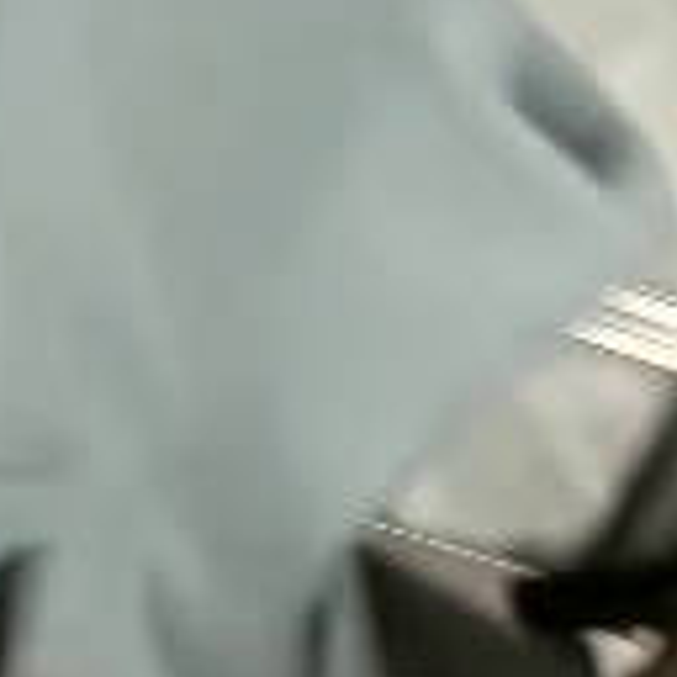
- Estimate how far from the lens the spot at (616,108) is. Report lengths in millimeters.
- 427 millimeters
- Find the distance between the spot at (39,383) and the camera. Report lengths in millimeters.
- 418 millimeters
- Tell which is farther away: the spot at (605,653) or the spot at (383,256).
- the spot at (605,653)
